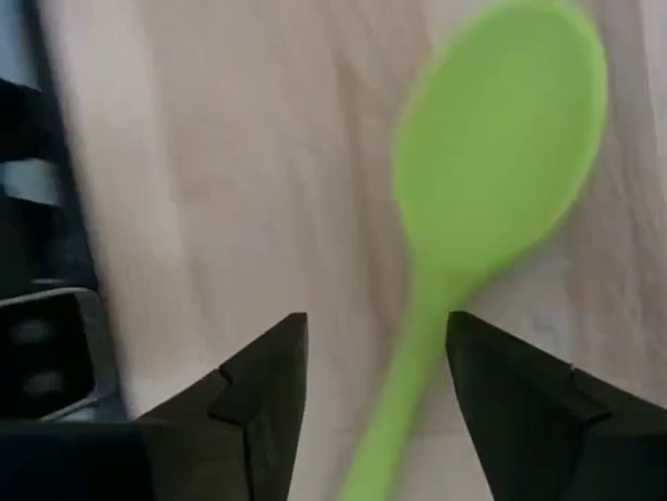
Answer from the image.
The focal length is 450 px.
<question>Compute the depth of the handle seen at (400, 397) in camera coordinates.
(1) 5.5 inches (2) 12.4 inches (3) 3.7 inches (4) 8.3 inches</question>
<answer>(1) 5.5 inches</answer>
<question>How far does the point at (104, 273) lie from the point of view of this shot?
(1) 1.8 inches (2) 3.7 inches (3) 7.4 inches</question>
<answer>(3) 7.4 inches</answer>
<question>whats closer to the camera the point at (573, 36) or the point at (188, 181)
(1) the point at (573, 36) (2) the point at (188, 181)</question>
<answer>(1) the point at (573, 36)</answer>
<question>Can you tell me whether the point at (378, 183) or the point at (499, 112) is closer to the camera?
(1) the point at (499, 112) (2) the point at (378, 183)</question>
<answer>(1) the point at (499, 112)</answer>
